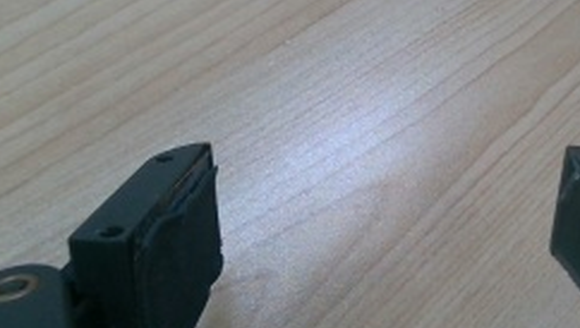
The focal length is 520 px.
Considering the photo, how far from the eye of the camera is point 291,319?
0.397 feet

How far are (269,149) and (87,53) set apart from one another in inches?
2.29

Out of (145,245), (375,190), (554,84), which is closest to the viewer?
(145,245)

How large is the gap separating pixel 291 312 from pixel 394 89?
74 mm

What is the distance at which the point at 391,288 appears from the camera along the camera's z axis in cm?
12.6

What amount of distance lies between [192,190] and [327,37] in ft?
0.292

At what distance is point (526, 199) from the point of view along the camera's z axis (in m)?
0.141

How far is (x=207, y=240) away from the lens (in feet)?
0.321

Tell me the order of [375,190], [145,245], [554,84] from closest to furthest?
[145,245], [375,190], [554,84]

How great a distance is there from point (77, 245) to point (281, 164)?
0.074 meters

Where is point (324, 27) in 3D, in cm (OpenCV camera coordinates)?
(1.1, -4.3, 16.6)

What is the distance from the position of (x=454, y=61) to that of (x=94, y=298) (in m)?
0.130

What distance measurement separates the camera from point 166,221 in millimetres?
81

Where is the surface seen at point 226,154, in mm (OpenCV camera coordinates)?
(-16, -2, 141)

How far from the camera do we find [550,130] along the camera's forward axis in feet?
0.502

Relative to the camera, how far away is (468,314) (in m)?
0.123

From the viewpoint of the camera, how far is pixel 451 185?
0.463ft

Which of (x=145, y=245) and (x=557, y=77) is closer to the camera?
(x=145, y=245)

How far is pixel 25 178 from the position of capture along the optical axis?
0.440 ft

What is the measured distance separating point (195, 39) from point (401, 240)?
84mm

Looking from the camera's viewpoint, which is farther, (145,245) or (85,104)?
(85,104)

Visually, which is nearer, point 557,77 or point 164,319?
point 164,319

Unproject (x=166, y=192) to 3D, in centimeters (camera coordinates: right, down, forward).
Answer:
(-1.9, 0.5, 8.4)
